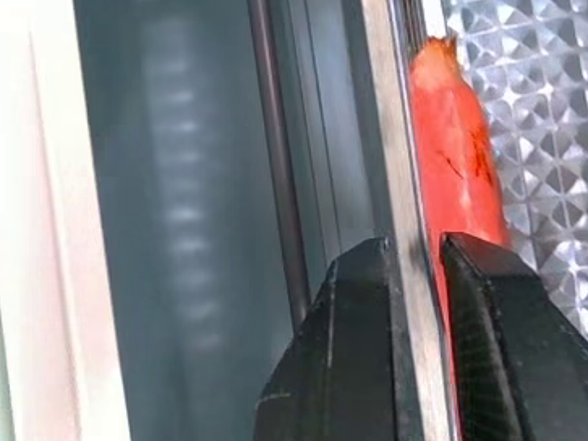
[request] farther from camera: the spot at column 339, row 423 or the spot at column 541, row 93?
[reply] The spot at column 541, row 93.
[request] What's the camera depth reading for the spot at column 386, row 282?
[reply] 7.9 centimeters.
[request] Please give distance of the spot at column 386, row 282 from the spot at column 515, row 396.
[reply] 2.2 centimeters.
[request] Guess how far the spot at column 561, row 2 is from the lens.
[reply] 30.9 centimeters.
